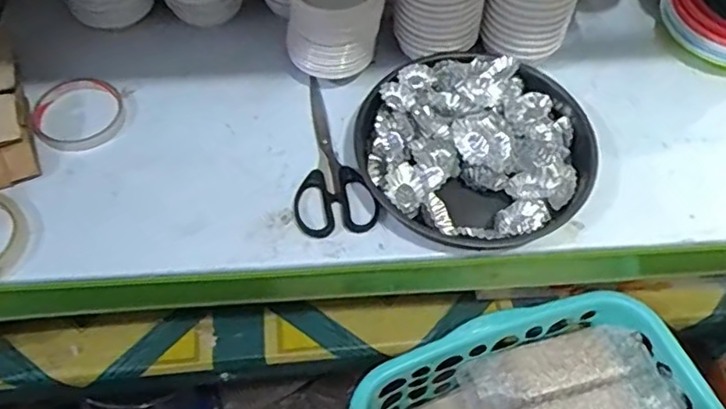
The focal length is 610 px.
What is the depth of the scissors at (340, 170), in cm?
58.2
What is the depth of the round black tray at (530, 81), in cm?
57.5
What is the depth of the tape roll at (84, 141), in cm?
59.9
